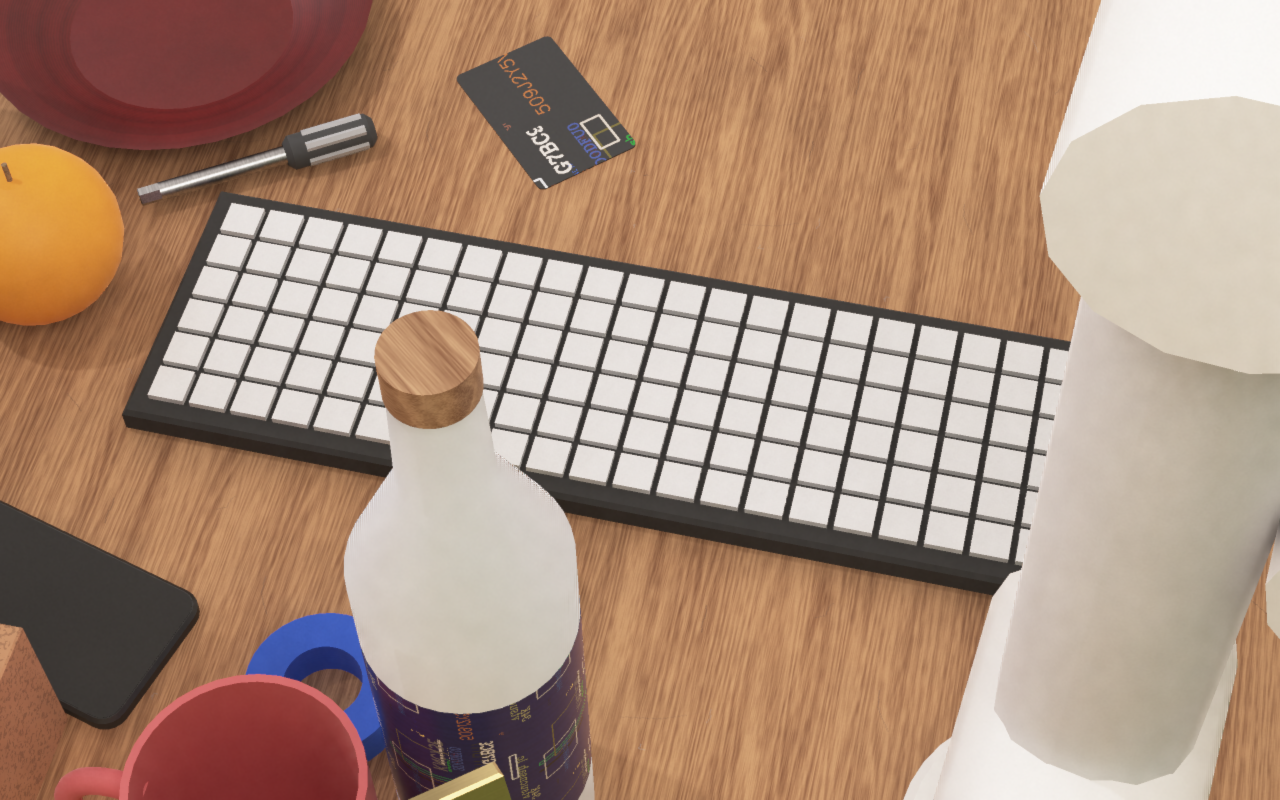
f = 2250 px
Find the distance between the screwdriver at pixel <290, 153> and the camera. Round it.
about 106 cm
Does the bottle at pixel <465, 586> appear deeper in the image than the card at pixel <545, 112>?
no
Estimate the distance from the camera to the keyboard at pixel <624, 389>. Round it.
about 98 cm
